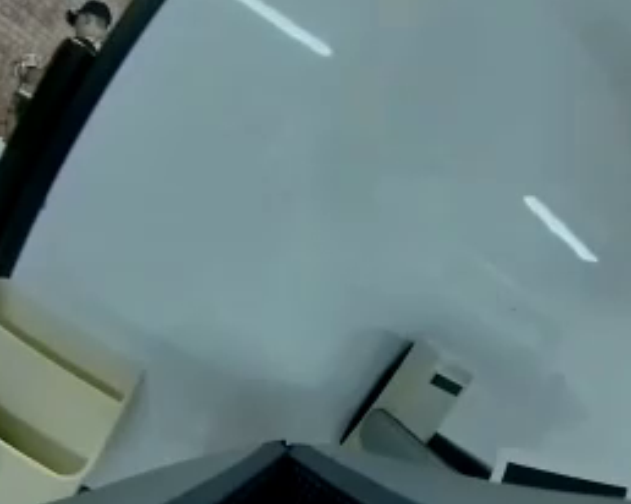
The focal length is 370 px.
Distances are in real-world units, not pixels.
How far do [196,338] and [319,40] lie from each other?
9.20 inches

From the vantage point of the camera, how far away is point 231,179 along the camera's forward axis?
0.807ft

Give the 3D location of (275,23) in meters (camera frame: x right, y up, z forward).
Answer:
(-0.027, 0.161, 0.234)

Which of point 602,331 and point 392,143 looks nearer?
point 392,143

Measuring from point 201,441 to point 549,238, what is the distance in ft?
1.149

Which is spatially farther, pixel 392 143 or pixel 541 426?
pixel 541 426

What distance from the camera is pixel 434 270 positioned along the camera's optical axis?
11.44 inches

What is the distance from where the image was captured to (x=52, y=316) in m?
0.231

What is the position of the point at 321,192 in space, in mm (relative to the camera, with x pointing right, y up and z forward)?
(4, 43, 261)

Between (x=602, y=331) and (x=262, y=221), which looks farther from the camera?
(x=602, y=331)

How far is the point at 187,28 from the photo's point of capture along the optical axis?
22.2 cm

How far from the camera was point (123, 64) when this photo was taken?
0.217m

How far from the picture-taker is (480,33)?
26.7cm

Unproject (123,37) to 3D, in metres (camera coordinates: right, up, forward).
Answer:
(-0.129, 0.146, 0.212)

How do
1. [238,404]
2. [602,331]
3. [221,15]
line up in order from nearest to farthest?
1. [221,15]
2. [238,404]
3. [602,331]

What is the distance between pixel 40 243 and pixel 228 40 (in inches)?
7.66

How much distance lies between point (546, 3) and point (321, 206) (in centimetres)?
29.0

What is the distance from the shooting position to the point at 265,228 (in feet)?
0.841

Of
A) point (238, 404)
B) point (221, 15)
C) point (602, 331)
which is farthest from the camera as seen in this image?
point (602, 331)

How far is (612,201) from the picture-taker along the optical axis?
12.79 inches

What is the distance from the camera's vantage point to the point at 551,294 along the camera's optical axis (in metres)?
0.322

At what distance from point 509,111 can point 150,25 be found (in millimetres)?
286

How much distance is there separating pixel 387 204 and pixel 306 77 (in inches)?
4.28
